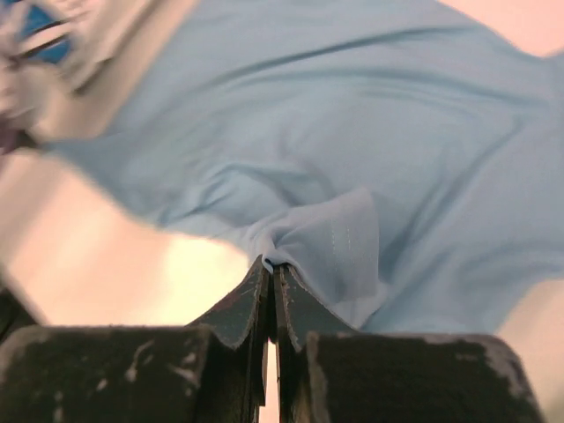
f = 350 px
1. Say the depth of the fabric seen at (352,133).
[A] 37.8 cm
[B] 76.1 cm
A
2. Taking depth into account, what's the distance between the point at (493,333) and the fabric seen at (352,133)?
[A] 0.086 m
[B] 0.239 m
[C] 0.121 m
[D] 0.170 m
B
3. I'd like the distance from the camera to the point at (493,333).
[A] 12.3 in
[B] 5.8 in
A
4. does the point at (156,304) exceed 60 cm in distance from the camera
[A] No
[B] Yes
A
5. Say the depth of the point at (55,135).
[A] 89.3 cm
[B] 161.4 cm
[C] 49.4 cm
C
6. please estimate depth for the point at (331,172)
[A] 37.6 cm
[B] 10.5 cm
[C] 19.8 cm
A
